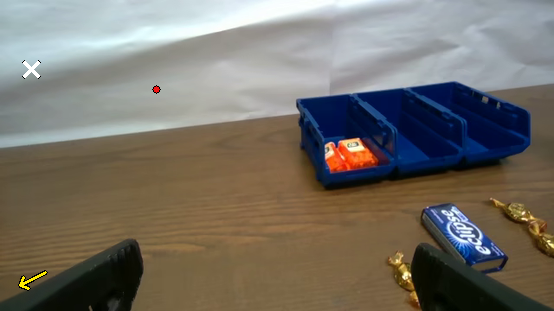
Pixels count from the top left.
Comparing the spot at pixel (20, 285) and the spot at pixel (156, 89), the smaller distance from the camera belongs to the spot at pixel (20, 285).
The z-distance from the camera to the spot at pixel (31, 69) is fifty-three centimetres.
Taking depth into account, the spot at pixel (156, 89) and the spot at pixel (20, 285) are thirty-nine centimetres apart.
